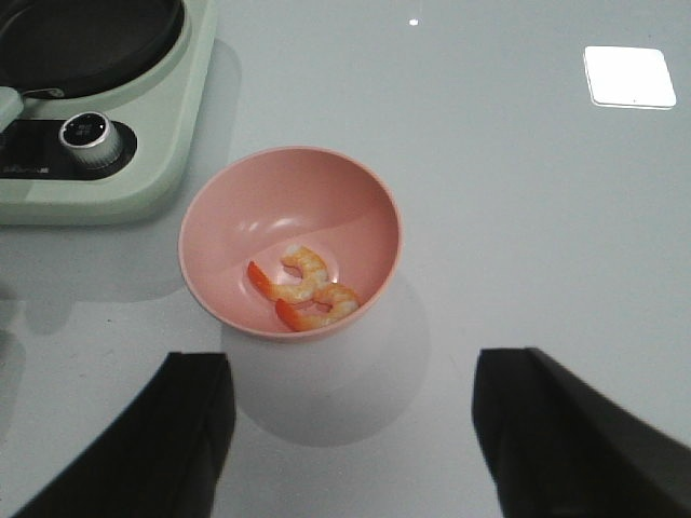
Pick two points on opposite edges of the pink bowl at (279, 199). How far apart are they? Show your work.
Physical span ≈ 13.1 cm
Edge pixels: (178, 243), (401, 243)
Apparent span = 401 − 178 = 223 px
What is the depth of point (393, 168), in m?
0.418
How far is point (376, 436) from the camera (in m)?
0.319
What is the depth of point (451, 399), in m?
0.329
